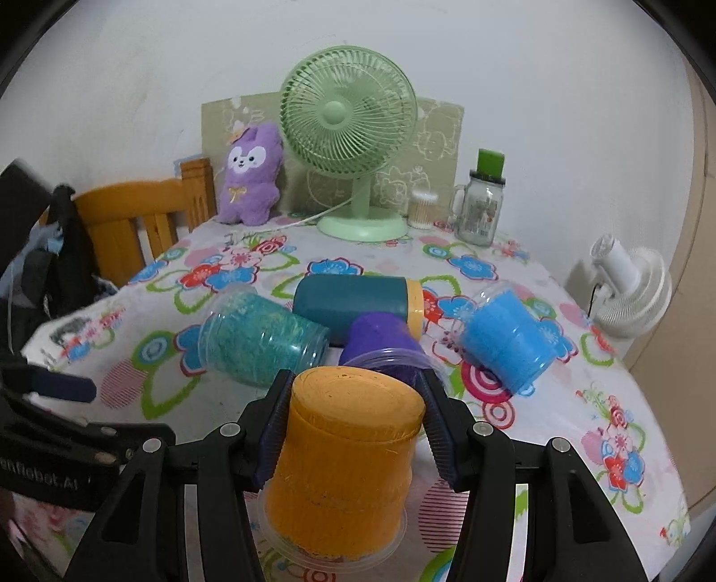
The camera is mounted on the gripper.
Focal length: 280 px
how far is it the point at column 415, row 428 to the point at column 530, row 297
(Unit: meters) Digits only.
0.351

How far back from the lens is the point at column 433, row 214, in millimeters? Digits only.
529

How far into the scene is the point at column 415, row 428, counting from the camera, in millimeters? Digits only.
91

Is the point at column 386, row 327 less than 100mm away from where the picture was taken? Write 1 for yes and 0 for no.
0

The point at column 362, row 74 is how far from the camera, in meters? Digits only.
0.270

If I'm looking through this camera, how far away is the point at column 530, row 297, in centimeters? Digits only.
34.6

